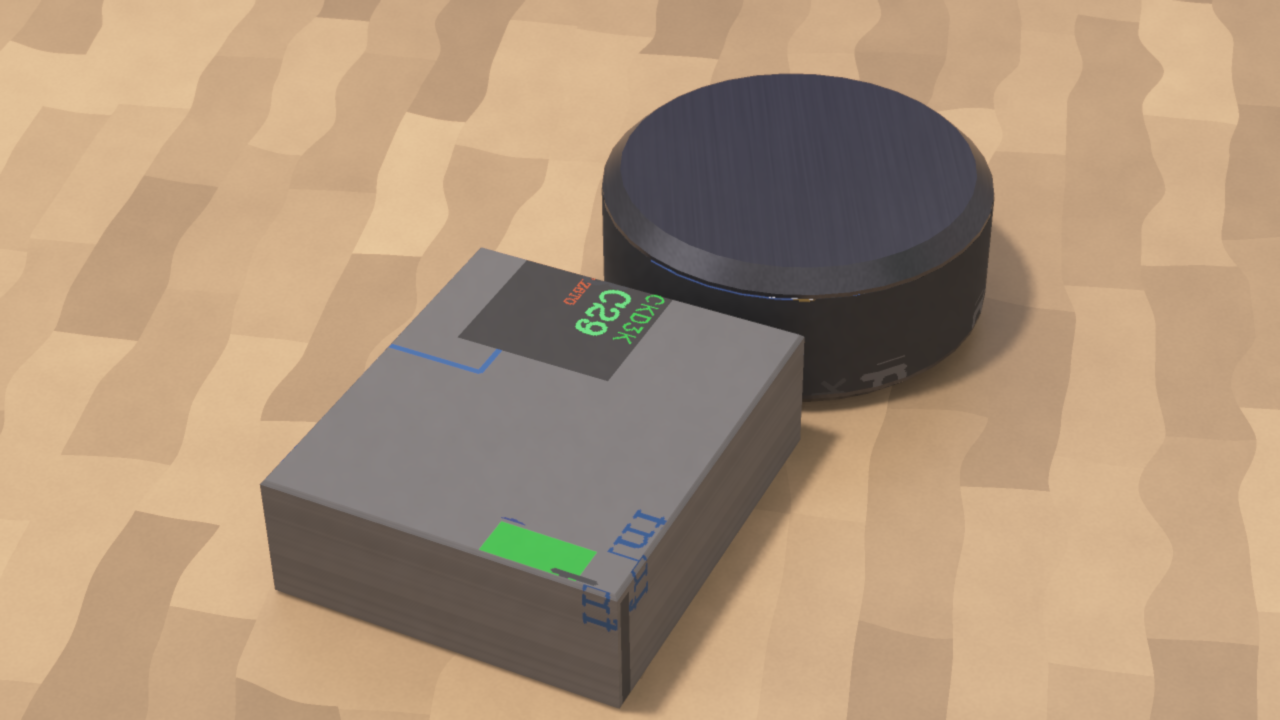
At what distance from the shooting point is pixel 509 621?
1.405 ft

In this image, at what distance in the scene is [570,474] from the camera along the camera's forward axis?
1.438ft

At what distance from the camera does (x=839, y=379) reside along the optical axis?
492mm

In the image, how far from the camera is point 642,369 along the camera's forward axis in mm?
463

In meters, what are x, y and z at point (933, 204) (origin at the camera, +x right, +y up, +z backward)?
(0.062, 0.033, -0.496)

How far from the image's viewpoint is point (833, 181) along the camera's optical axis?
0.504 meters

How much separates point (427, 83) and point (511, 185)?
0.176ft

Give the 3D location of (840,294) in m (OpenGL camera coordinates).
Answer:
(0.041, 0.013, -0.479)

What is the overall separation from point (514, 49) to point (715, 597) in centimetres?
21.5

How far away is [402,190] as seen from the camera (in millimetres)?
566

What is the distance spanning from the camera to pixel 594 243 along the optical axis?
0.548 metres

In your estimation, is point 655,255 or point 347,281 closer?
point 655,255

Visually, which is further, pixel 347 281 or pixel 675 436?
pixel 347 281

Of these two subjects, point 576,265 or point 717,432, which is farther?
point 576,265

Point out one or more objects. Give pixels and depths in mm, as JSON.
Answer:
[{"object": "box", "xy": [538, 472], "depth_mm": 439}]

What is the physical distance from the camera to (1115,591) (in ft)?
1.486

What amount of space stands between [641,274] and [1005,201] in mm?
109

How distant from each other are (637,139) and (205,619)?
0.477 feet
